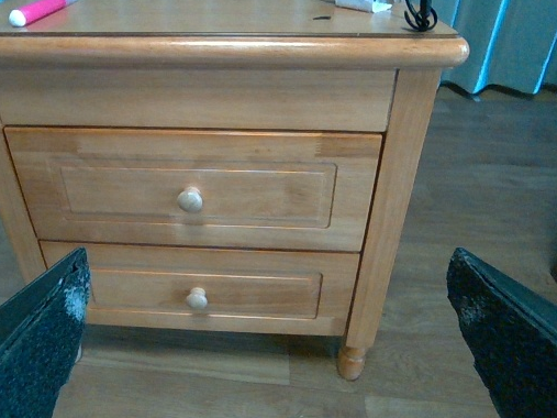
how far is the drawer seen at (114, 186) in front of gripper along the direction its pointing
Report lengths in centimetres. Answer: 30.8 centimetres
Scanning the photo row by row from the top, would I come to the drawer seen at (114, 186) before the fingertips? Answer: yes
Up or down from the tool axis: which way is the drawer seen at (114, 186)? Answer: down
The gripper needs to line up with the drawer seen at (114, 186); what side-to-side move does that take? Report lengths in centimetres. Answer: 12.5 centimetres to the left
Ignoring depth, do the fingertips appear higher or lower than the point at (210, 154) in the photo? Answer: lower
